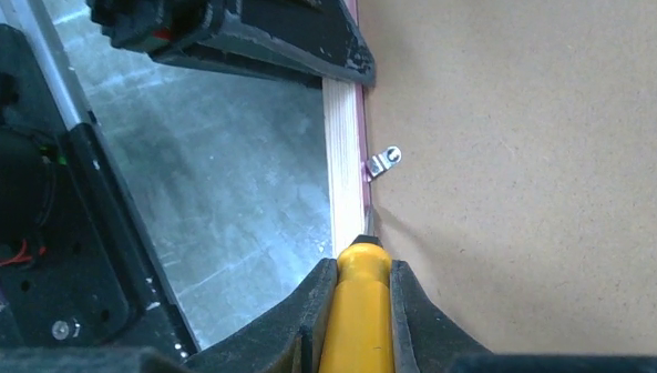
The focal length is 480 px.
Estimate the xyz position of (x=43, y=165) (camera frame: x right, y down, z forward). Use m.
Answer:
(-0.149, -0.010, 0.271)

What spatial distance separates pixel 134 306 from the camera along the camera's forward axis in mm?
255

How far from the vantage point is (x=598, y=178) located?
17.7cm

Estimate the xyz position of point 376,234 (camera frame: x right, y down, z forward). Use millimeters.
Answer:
(21, 21, 208)

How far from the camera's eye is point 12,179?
9.93 inches

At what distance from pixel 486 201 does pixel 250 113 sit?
128 millimetres

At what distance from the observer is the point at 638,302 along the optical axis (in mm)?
166

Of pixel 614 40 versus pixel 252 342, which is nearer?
pixel 252 342

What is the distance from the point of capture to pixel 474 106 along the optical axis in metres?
0.199

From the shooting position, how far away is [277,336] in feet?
0.283

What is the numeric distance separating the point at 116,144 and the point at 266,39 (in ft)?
0.496

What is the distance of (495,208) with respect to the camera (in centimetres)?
19.0

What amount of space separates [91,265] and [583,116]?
249 mm

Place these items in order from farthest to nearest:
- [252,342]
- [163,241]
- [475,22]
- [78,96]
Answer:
[78,96]
[163,241]
[475,22]
[252,342]

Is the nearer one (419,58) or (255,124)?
(419,58)

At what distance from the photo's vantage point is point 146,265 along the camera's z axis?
0.262m

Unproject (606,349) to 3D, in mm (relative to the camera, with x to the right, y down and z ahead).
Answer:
(105, 61, 168)

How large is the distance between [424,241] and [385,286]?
0.080 metres

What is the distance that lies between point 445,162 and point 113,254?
0.589ft

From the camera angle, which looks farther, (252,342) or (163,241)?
(163,241)

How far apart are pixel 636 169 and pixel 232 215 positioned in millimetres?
184

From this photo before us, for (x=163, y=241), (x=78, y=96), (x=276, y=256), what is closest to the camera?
(x=276, y=256)

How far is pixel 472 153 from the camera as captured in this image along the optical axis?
19.7cm
